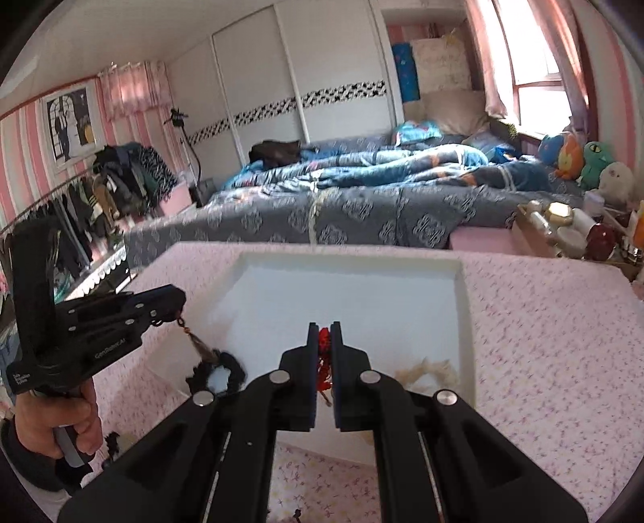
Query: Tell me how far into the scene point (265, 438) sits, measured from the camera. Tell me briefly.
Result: Roughly 4.8 centimetres.
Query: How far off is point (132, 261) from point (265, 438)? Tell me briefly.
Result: roughly 165.8 centimetres
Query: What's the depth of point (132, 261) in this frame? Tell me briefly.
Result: Close to 121.5 centimetres.
